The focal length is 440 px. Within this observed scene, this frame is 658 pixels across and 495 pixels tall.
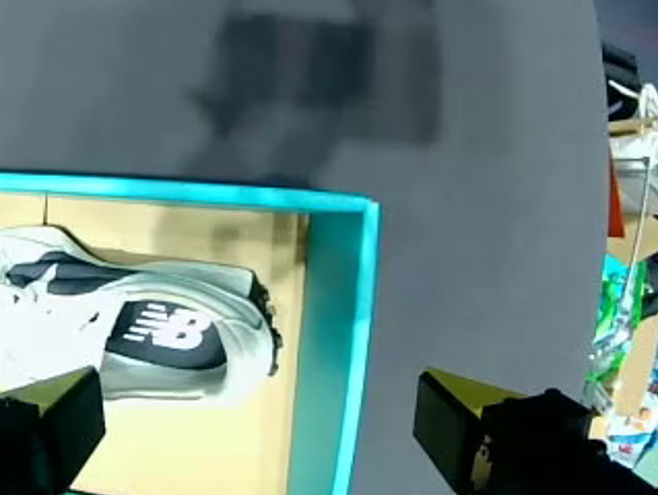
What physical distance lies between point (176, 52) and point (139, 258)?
168mm

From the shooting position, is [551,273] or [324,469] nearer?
[324,469]

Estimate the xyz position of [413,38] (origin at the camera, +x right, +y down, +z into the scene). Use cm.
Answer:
(7.9, -18.3, 35.0)

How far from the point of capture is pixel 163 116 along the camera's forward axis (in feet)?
1.02

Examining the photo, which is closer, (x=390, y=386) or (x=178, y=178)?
(x=178, y=178)

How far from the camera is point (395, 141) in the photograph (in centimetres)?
35.5

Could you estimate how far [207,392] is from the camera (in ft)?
0.83

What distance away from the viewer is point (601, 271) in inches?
16.84

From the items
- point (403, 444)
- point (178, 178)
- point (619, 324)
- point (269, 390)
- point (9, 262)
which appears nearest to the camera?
point (9, 262)

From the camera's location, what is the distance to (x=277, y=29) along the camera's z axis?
324 mm

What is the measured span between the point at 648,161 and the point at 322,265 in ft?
2.80

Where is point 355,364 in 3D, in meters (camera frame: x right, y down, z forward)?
(0.014, 0.060, 0.220)

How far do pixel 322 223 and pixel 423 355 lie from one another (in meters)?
0.17

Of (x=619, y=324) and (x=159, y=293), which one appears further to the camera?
(x=619, y=324)

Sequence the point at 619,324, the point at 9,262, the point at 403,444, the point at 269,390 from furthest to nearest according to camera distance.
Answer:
1. the point at 619,324
2. the point at 403,444
3. the point at 269,390
4. the point at 9,262

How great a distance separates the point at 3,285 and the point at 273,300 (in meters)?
0.20

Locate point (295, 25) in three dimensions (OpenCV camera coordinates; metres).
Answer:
(-0.024, -0.183, 0.327)

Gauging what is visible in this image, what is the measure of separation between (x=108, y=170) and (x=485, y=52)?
13.89 inches

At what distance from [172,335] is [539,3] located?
47.7 centimetres

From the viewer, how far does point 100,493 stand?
0.32 m

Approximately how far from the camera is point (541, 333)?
0.41m

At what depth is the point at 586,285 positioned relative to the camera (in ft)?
1.39

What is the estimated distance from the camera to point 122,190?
7.20 inches
